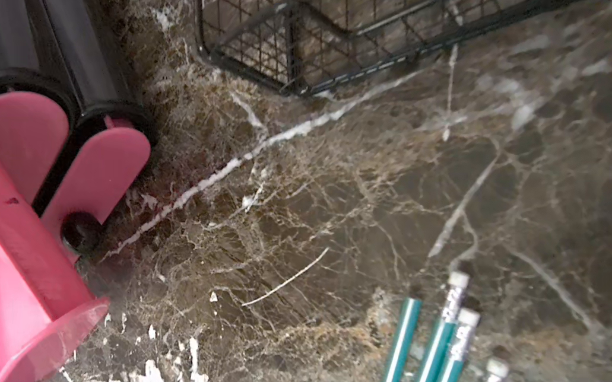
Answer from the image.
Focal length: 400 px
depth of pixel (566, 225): 16.6 cm
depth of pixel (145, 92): 30.7 cm
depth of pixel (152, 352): 27.5 cm
